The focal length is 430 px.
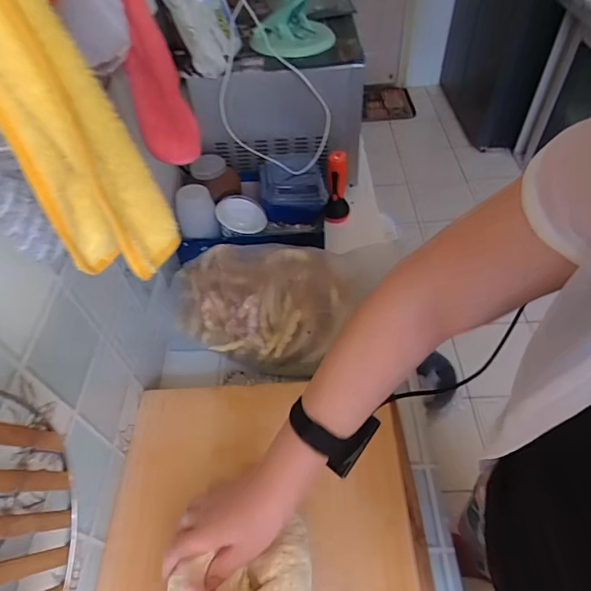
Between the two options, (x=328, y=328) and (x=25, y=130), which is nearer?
(x=25, y=130)

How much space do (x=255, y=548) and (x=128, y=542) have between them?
192 mm

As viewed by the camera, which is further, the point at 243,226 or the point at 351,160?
the point at 351,160

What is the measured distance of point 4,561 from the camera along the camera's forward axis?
0.285m

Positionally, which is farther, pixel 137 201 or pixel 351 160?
pixel 351 160

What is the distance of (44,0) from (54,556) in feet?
1.294

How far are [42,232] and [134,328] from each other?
15.89 inches

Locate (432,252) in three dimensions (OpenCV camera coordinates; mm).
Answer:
(108, -34, 340)

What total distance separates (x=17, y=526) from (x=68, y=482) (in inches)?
2.10

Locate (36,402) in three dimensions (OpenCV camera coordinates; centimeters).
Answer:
(-23.9, 9.8, 39.3)

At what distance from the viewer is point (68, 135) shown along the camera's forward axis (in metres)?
0.300

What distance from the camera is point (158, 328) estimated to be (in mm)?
736

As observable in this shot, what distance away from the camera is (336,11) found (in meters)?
1.039

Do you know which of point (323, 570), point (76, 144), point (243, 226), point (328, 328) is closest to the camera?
point (76, 144)

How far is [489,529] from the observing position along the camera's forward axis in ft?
1.449

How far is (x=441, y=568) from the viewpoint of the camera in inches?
20.69

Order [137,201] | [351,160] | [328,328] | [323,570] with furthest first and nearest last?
[351,160], [328,328], [323,570], [137,201]

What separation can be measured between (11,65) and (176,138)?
0.268 meters

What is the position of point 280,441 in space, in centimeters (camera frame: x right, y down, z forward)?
(-1.4, 13.9, 40.5)

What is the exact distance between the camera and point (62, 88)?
0.280 meters

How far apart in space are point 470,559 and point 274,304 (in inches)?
41.26

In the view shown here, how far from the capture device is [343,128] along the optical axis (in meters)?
0.876

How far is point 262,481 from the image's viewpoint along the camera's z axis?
405 millimetres
